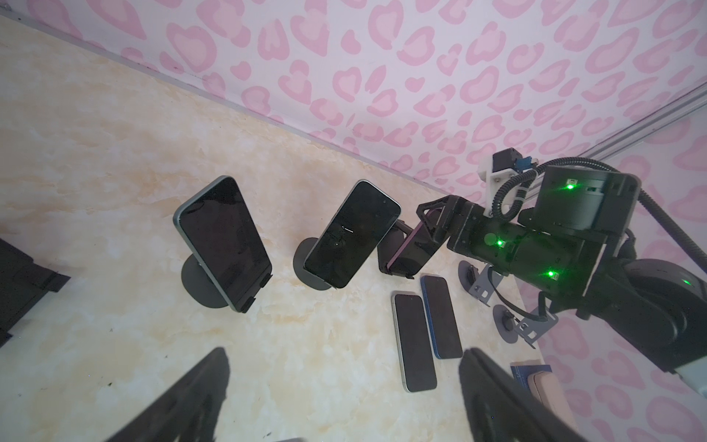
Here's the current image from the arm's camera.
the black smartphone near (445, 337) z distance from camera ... 18.8 inches.
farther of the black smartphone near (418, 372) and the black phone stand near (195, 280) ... The black smartphone.
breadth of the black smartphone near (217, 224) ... 2.8 inches.
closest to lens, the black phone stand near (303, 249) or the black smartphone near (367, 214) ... The black smartphone.
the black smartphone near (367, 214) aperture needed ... 2.8 inches.
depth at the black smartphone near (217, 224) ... 9.7 inches.
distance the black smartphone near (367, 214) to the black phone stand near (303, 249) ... 5.7 inches.
